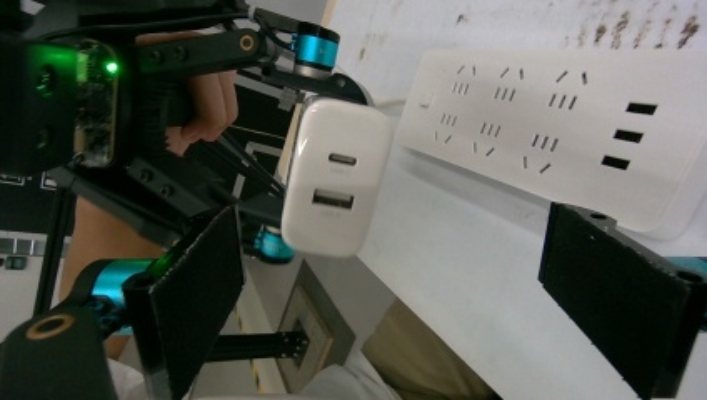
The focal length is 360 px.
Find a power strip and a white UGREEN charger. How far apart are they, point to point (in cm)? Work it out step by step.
Power strip: at (576, 124), depth ≈ 20.1 cm
White UGREEN charger: at (344, 132), depth ≈ 10.4 cm
Gap across the image ≈ 12.9 cm
Depth gap = 20.1 - 10.4 = 9.7 cm
Distance = sqrt(gap across the image^2 + depth gap^2) = sqrt(12.9^2 + 9.7^2) = 16.1 cm
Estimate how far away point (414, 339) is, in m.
0.46
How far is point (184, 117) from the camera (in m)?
0.19
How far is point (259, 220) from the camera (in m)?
0.14
